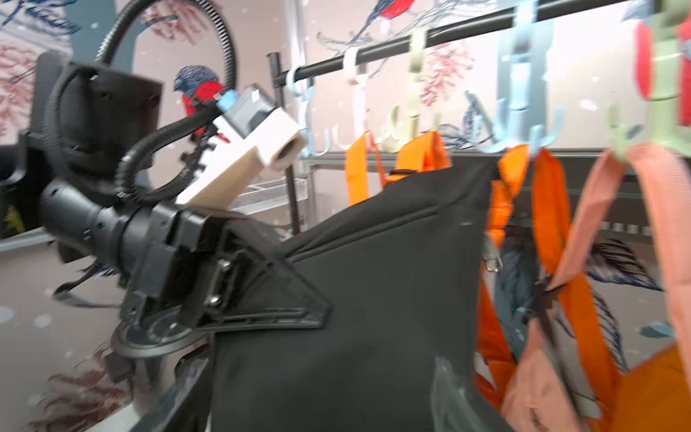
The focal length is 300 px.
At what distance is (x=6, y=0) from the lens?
442 mm

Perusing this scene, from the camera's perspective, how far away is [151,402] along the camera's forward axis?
0.52m

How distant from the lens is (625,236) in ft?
1.41

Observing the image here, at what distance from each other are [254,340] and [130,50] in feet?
2.25

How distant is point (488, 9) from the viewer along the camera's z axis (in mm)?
600

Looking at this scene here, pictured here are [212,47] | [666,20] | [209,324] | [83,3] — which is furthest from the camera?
[212,47]

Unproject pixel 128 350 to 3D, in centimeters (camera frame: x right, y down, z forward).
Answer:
(-37.3, 21.4, 49.5)

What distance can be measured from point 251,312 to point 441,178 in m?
0.15

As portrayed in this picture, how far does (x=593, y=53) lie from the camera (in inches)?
20.71

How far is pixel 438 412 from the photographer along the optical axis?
0.309 ft

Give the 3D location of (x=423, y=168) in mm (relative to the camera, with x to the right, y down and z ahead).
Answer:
(86, -51, 349)

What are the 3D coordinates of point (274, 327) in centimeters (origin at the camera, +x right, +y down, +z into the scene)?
(-4.4, 6.4, 18.5)

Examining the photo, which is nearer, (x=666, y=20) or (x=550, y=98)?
(x=666, y=20)

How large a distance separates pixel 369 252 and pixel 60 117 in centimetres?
21.1

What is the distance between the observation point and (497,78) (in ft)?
2.04

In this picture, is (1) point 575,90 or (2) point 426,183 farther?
(1) point 575,90

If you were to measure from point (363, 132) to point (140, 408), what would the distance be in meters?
0.60

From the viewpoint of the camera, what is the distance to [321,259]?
198 mm

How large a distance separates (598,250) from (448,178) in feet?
1.80

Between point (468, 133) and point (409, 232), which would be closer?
point (409, 232)

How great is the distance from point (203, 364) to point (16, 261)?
2.257ft

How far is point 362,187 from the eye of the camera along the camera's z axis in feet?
1.33

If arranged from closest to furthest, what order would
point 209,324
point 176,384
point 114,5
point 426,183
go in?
point 176,384, point 209,324, point 426,183, point 114,5
